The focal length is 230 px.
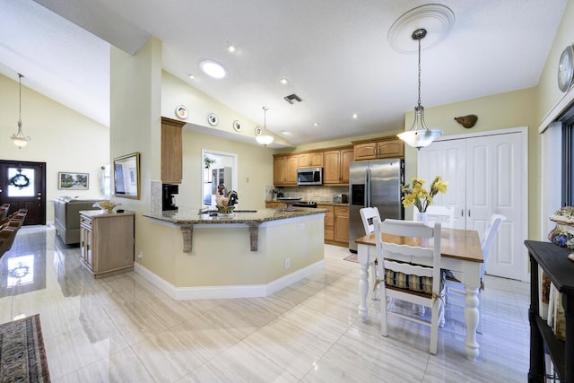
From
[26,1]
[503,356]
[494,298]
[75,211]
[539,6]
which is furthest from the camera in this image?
[75,211]

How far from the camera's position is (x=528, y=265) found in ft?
10.0

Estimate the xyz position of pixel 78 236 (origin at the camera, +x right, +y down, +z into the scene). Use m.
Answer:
(-4.27, 0.92, 4.74)

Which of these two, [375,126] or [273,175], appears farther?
[273,175]

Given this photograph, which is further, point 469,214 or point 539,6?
point 469,214

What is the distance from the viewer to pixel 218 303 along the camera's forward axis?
2.49 m

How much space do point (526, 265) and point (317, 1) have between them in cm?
413

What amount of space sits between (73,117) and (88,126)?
0.42 metres

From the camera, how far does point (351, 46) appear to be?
270 centimetres

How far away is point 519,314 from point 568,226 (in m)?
1.78

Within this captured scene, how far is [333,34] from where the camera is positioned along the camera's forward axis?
257 cm

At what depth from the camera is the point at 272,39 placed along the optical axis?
2785mm

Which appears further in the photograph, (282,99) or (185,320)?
(282,99)

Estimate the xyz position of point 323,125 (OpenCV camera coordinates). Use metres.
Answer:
(0.76, -1.39, 4.86)

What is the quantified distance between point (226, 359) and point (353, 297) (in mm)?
1546

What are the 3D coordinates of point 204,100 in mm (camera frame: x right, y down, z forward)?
(-1509, -1648, 4215)

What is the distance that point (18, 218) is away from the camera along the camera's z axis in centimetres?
290

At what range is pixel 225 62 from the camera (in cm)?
336

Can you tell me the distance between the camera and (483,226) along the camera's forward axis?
3.34 meters

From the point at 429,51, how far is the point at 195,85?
3478 mm

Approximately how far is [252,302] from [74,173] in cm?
861

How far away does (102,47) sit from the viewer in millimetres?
4078

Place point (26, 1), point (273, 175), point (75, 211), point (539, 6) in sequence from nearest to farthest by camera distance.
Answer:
1. point (539, 6)
2. point (26, 1)
3. point (75, 211)
4. point (273, 175)
